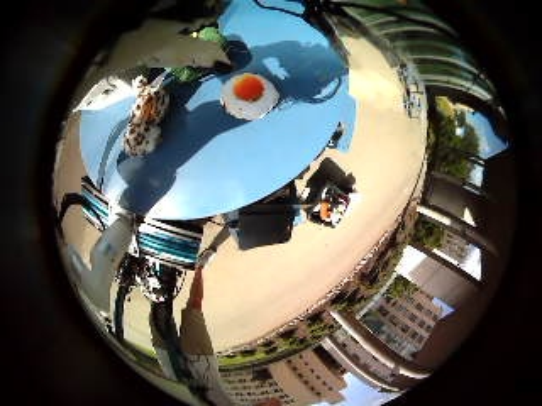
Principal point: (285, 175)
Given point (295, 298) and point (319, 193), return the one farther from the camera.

Point (295, 298).

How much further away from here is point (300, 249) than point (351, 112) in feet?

~3.1 feet.

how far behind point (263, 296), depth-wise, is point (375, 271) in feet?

~6.4 feet.

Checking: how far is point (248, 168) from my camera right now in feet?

~1.1 feet.

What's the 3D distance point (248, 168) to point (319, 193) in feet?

~3.0 feet.

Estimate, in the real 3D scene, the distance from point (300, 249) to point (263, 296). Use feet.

~3.9 feet.

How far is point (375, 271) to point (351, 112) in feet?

~19.1 feet.

